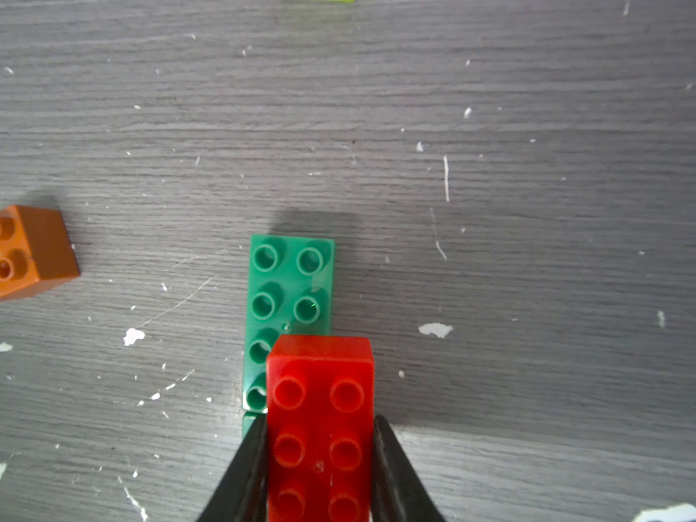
camera depth of the surface at [92, 76] ... 114 mm.
the green brick at [288, 279] to the surface at [128, 64] straight line ... 109 mm.
the green brick at [288, 279] distance from lens ... 98 mm.
depth of the surface at [136, 461] ... 124 mm.
measured depth of the surface at [128, 64] ... 114 mm.
